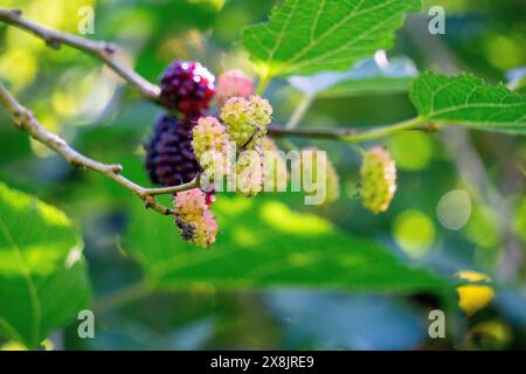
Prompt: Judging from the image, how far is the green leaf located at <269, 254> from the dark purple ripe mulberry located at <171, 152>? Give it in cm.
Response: 8.6 cm

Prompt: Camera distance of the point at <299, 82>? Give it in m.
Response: 0.414 m

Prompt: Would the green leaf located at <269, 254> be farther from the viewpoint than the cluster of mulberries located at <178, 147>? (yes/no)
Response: Yes

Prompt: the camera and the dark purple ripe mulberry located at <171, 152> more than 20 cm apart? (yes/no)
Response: Yes

